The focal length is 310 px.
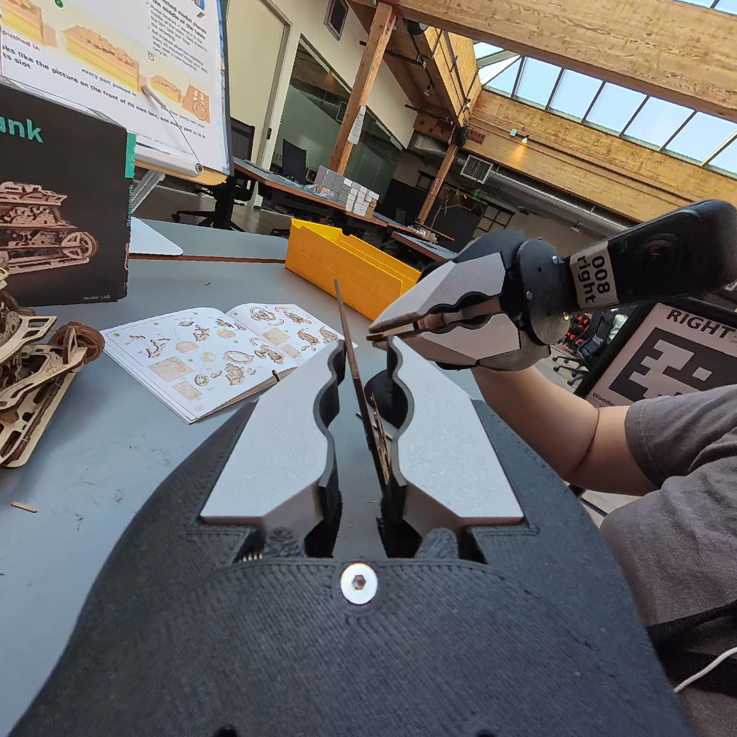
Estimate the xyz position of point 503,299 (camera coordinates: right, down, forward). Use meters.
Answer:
(0.093, -0.047, 0.212)

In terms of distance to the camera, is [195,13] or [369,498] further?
[195,13]

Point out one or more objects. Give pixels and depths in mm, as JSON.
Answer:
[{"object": "half-built model", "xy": [36, 379], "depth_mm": 192}, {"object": "yellow bin", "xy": [347, 263], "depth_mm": 618}, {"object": "black kit box", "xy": [60, 199], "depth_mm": 260}, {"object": "printed instruction board", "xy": [119, 60], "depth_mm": 357}, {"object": "black-and-white marker card", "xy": [670, 359], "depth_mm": 611}]

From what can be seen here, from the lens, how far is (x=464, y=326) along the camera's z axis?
17.8cm

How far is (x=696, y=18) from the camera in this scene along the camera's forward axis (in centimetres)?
276.8

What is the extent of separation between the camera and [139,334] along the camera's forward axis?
0.309 m

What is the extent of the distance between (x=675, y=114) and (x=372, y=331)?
755.0cm

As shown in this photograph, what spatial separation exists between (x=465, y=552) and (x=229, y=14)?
18.662ft

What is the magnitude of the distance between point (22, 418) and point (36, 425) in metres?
0.016

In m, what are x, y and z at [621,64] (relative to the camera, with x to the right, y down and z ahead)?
(2.485, -2.986, 3.035)

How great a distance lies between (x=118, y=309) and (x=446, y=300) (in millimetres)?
359

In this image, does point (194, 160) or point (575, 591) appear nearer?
point (575, 591)

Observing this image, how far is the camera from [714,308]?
0.560 metres

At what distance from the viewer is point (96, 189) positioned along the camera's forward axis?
10.84 inches

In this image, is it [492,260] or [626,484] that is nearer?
[492,260]

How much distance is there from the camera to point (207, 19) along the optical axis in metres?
0.422

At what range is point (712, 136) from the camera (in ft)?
15.317

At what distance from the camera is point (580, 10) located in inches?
119.90
